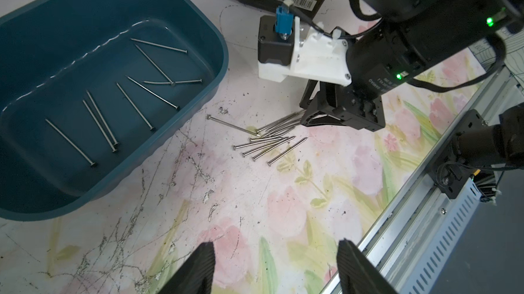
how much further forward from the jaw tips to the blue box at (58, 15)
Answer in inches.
7 in.
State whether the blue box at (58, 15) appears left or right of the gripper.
Left.
